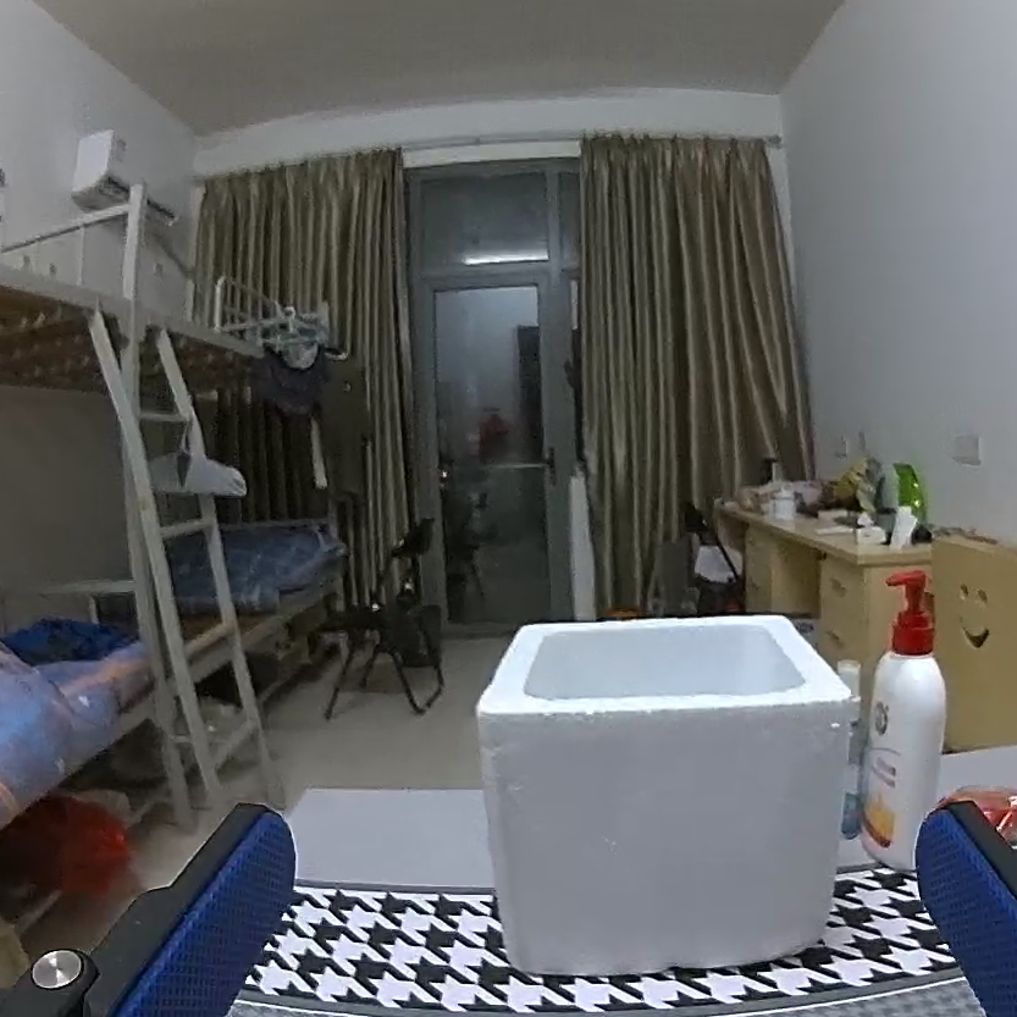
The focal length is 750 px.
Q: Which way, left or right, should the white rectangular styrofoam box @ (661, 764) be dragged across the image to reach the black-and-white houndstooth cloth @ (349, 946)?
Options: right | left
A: left
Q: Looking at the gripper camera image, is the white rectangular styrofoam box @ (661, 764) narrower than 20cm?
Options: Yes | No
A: Yes
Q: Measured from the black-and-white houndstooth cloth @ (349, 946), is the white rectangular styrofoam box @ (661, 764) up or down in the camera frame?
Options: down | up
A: up
